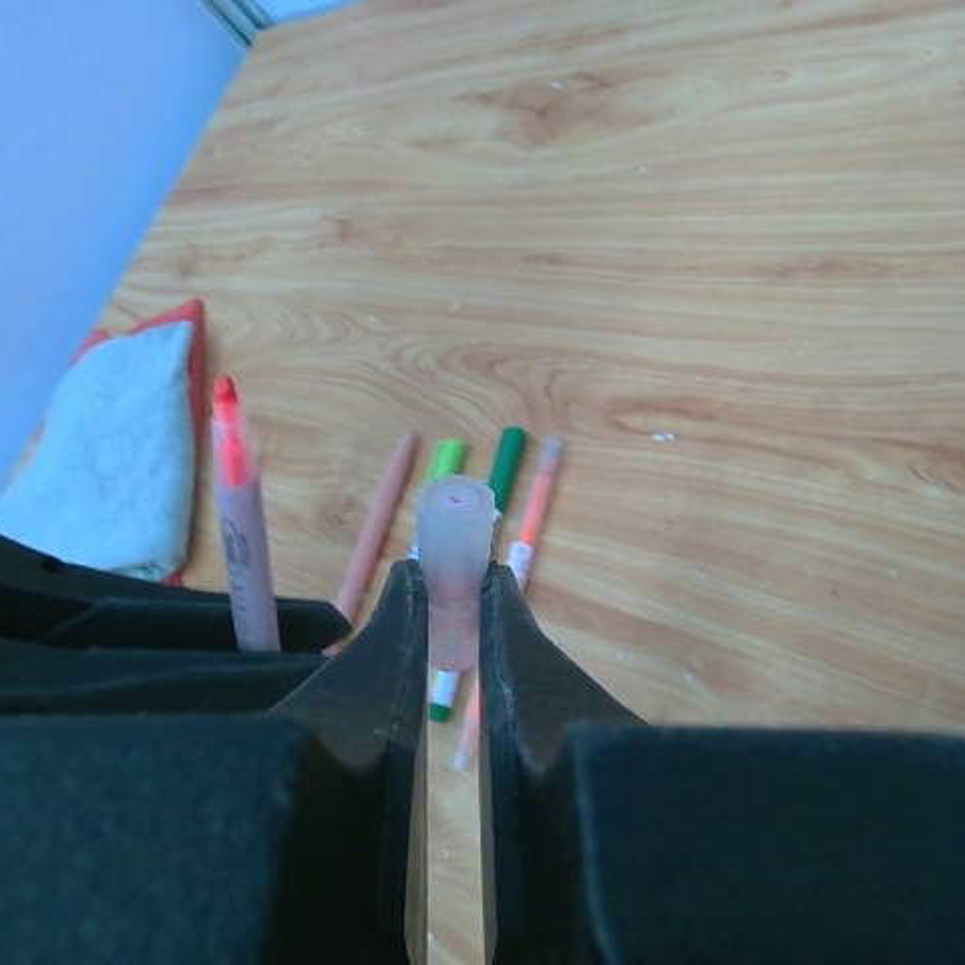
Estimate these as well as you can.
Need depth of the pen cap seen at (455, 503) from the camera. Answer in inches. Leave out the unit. 5.1
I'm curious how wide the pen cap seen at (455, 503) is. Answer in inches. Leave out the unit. 0.4
